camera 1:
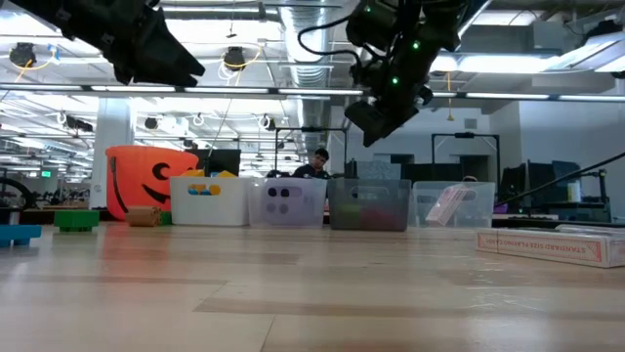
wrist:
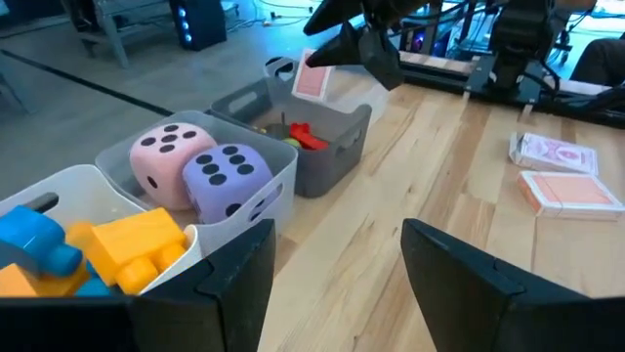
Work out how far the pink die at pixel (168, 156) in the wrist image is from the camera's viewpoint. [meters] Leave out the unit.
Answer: 0.339
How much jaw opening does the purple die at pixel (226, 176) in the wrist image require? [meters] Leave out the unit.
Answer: 0.080
